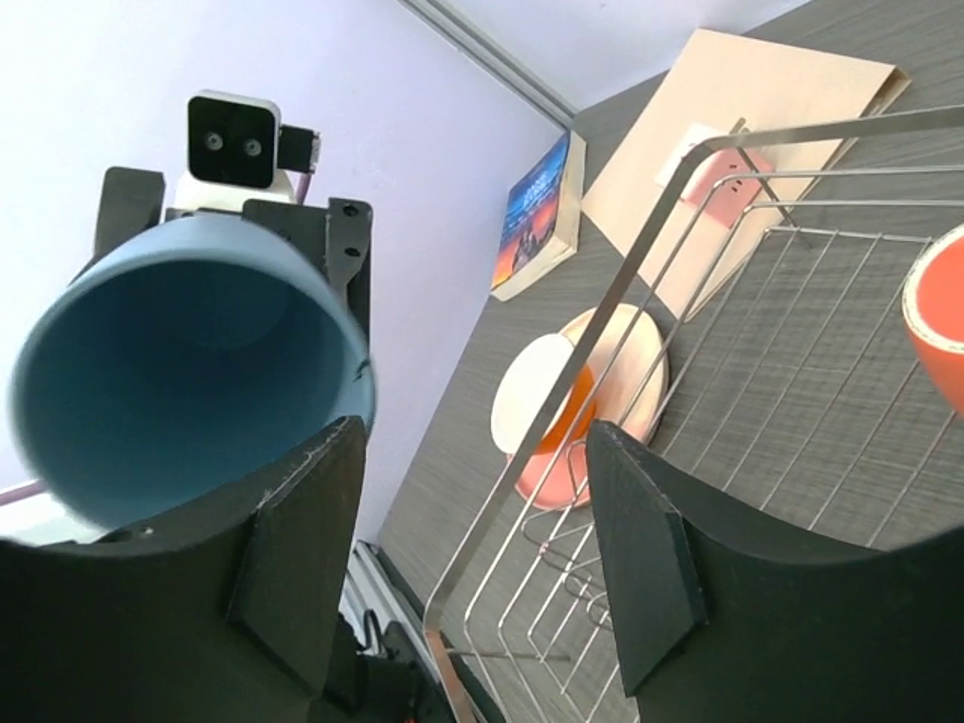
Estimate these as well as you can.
Suppose the light blue cup at [199, 353] is pushed on its right side, camera view. Does it slide toward the orange round mug at [931, 300]?
no
Which side of the light blue cup at [199, 353], left or right as the camera sees it, would you poke so that it slides farther from the orange round mug at [931, 300]?
right
